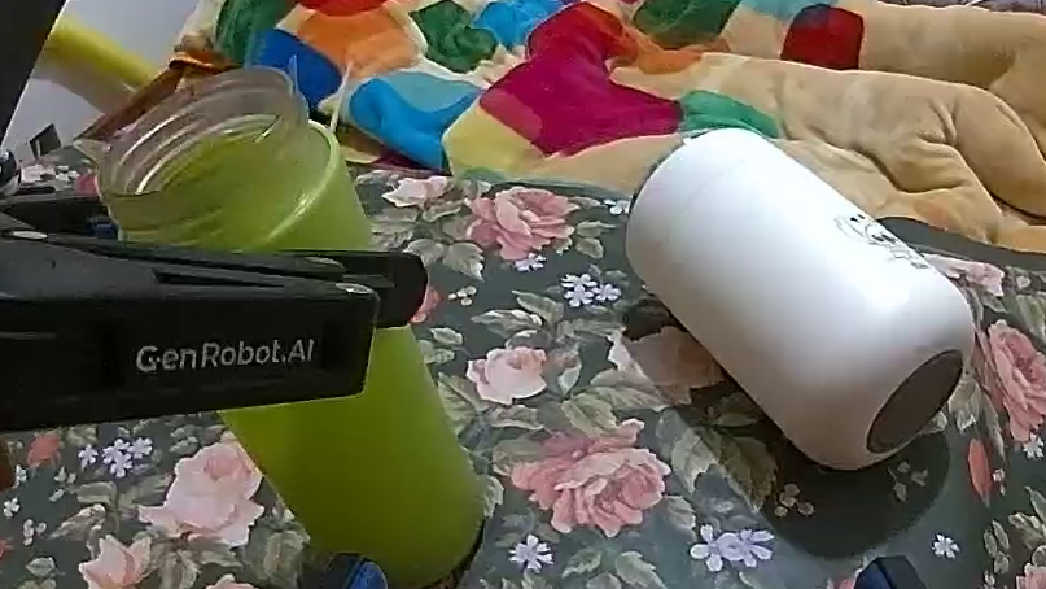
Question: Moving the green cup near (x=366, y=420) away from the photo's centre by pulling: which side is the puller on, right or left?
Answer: Left

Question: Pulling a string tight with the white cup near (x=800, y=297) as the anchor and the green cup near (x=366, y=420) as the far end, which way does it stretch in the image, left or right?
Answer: Left

